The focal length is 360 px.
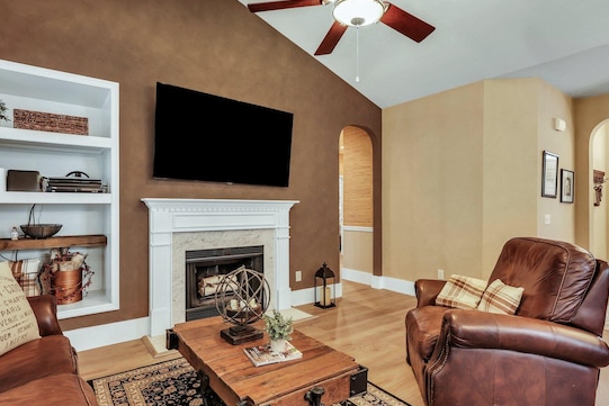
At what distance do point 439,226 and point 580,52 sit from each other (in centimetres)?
226

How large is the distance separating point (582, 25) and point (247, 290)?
11.8 ft

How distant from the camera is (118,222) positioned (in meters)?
3.10

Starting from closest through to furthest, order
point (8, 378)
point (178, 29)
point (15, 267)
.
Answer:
point (8, 378) < point (15, 267) < point (178, 29)

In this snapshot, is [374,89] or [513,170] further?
[374,89]

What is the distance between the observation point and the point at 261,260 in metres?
3.96

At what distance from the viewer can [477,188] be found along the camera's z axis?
13.8 feet

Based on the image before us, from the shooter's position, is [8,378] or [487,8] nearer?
[8,378]

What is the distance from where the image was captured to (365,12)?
2.13 meters

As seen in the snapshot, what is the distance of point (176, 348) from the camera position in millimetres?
2106

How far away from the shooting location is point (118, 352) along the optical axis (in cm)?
293

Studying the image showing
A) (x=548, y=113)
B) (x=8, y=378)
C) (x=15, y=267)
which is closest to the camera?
(x=8, y=378)

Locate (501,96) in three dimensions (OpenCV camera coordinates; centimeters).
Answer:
(223, -121, 411)

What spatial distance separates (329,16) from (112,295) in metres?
3.40

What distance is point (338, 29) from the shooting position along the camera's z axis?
2775 mm

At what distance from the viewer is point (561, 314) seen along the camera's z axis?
1977mm

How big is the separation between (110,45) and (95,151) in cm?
92

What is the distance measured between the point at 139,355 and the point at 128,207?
126 cm

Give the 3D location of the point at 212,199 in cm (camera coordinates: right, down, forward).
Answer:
(-90, -3, 351)

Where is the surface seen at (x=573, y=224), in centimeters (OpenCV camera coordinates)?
(359, 29, 481)

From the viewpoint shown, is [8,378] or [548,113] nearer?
[8,378]

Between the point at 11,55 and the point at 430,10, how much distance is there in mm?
3487

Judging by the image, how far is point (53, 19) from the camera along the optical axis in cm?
287
